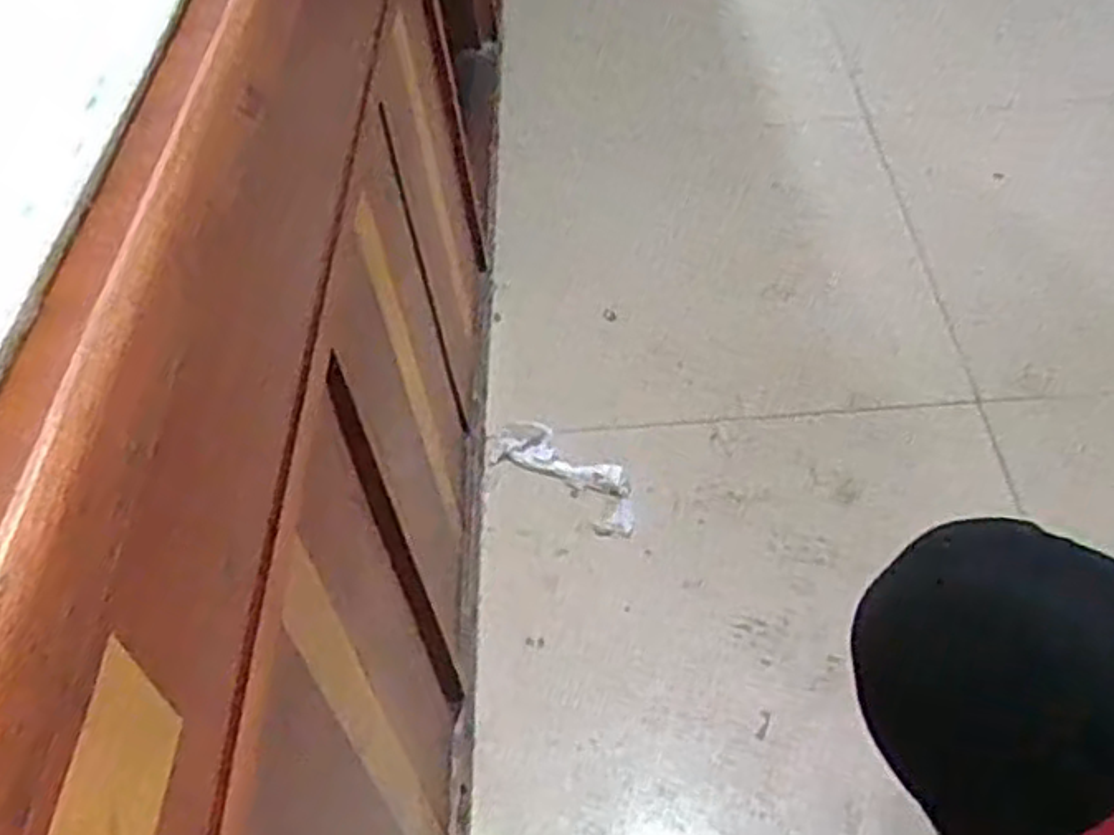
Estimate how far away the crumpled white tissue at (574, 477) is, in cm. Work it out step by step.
Endpoints: (492, 439), (633, 530)
Actual size: about 18.3 cm
Apparent size = sqrt((633 - 492)^2 + (530 - 439)^2) = 168 px
Focal length: about 1010 px
Depth = focal length * actual size / apparent size = 1010 * 18.3 / 168 = 110.0 cm
